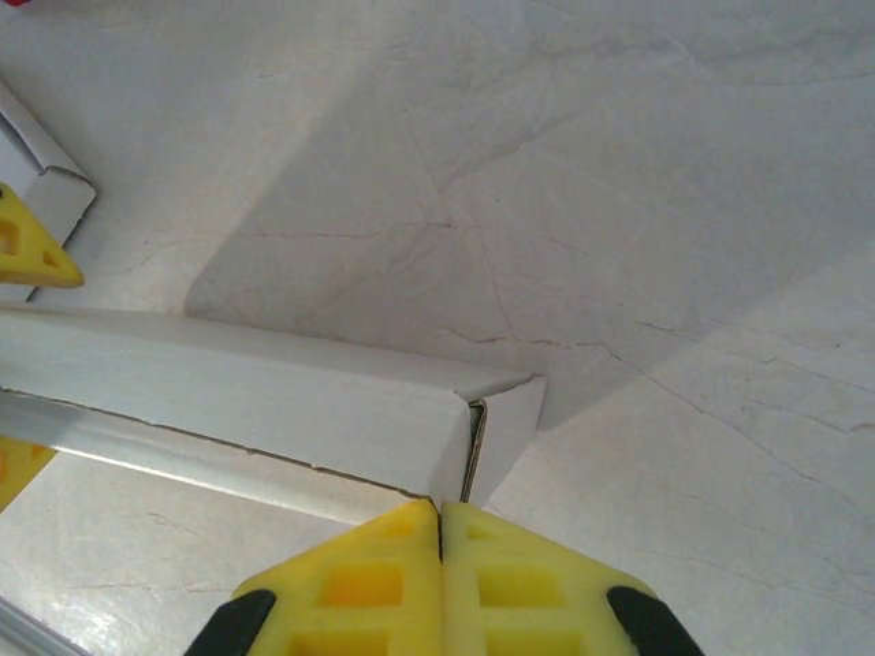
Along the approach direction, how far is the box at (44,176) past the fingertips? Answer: Roughly 21.5 centimetres
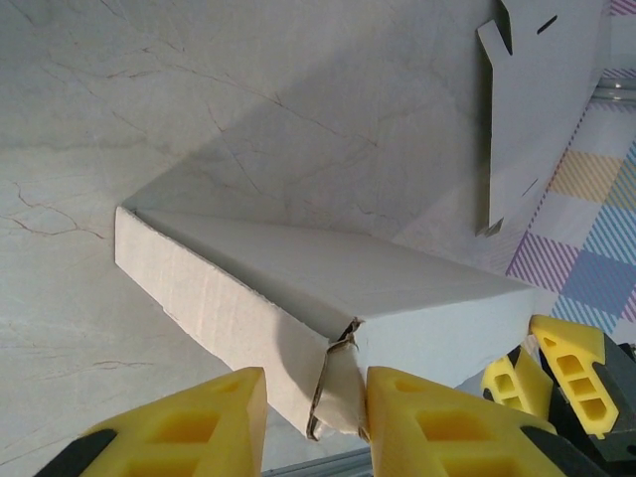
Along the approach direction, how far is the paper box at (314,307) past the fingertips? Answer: Roughly 1.4 centimetres
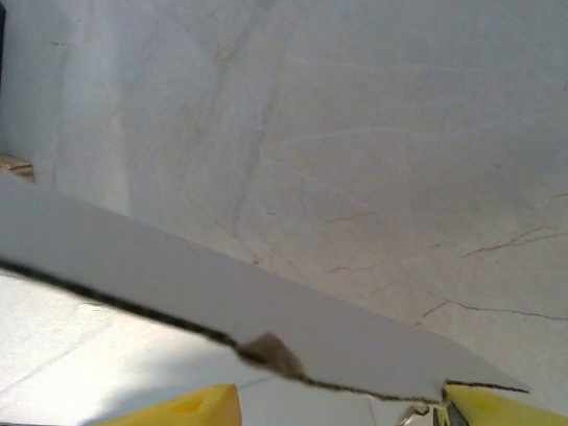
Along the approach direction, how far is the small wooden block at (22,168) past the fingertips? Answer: Roughly 22.5 centimetres
